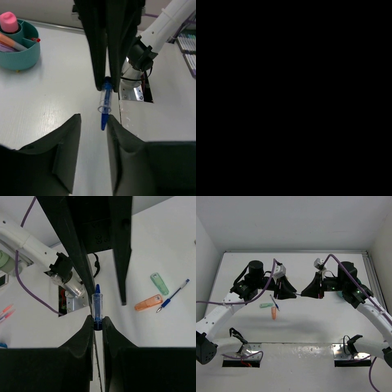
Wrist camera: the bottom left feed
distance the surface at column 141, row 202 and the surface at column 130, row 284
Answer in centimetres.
45.2
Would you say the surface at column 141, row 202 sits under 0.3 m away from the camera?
no
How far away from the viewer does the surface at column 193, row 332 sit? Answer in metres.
0.397
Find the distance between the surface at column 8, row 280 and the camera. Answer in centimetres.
84.8
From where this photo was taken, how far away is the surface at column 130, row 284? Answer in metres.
0.540
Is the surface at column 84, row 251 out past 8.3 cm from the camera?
yes
